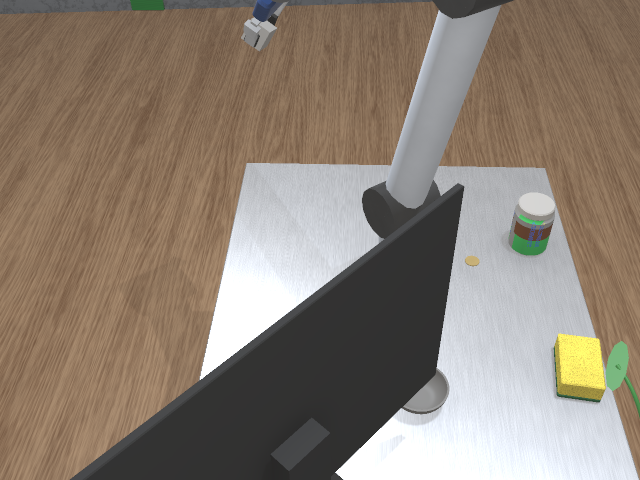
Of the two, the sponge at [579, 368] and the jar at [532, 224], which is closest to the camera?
The sponge.

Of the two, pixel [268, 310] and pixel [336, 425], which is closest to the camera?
Pixel [336, 425].

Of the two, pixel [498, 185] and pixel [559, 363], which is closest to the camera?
Pixel [559, 363].

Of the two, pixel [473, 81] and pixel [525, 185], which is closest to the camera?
Pixel [525, 185].

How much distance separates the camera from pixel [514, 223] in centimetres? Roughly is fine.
122 cm.

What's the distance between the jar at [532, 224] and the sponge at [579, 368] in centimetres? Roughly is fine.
27 cm.

